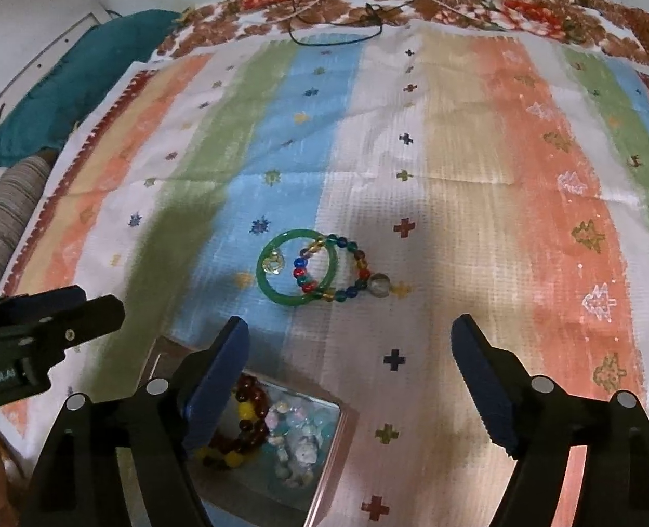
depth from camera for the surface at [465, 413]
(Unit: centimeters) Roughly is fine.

19cm.

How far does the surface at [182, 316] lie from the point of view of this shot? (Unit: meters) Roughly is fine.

0.28m.

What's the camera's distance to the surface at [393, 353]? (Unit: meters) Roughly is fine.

0.23m.

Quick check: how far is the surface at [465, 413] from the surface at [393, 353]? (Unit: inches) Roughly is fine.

3in.

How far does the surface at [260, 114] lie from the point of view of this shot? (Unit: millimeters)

408mm.

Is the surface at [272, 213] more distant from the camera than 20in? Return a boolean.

False

